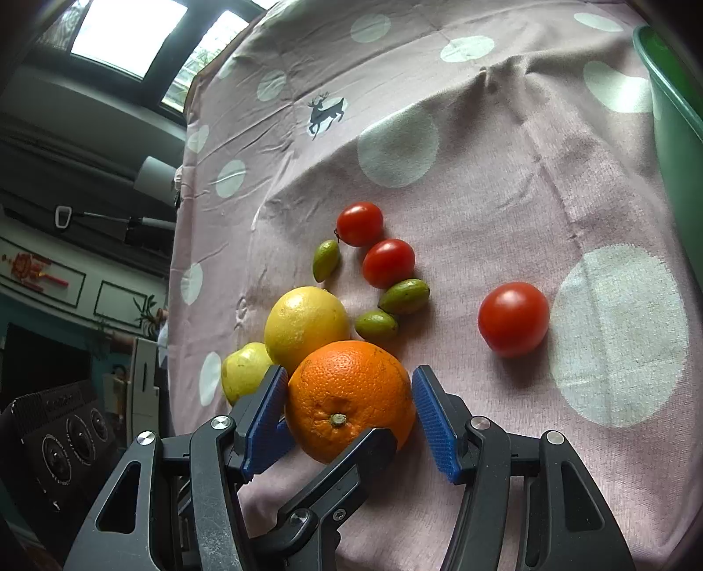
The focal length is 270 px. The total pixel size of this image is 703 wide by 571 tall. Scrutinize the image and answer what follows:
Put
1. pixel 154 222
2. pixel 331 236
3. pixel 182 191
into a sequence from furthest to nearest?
pixel 154 222
pixel 182 191
pixel 331 236

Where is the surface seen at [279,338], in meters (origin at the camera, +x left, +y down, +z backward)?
(0.040, 0.022, -0.148)

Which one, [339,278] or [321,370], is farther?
[339,278]

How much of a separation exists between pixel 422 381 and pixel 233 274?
0.965ft

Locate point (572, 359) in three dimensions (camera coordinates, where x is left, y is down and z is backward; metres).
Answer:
(-0.088, 0.024, -0.078)

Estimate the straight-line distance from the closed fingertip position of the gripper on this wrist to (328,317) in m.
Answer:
0.037

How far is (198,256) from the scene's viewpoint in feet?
1.298

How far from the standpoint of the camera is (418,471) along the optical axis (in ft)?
0.372

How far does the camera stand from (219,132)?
403mm

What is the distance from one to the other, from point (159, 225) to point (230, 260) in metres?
1.108

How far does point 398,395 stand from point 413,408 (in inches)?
0.53

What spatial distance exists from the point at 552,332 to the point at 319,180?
8.13 inches

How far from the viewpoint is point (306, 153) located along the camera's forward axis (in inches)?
11.14

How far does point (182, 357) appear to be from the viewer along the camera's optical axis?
0.372 meters

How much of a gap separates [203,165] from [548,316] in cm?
55.5

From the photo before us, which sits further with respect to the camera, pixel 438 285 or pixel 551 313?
pixel 438 285

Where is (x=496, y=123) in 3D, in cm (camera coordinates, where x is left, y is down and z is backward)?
(-9.4, -11.3, -12.7)

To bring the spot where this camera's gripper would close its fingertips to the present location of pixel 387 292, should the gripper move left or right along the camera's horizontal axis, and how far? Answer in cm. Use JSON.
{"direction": "right", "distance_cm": 2.0}

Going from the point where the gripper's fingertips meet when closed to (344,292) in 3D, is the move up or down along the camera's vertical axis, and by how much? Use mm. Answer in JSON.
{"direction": "up", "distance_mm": 42}

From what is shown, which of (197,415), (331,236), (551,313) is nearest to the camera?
(551,313)

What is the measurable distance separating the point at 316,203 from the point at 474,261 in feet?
0.480

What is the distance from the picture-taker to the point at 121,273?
1676 mm

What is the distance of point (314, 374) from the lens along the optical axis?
11.2 centimetres

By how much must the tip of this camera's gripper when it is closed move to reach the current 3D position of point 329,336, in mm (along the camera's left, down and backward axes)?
(12, -17, -18)

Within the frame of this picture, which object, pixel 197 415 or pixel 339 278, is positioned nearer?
pixel 339 278

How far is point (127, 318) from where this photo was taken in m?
1.688

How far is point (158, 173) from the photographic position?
32.59 inches
